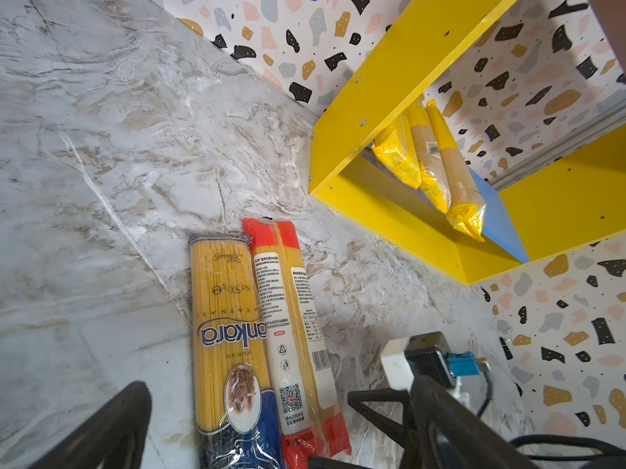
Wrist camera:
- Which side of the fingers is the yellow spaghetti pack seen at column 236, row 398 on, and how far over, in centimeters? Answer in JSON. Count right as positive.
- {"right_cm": -4.2}
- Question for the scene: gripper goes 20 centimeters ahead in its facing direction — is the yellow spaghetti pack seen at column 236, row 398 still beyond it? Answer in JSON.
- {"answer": false}
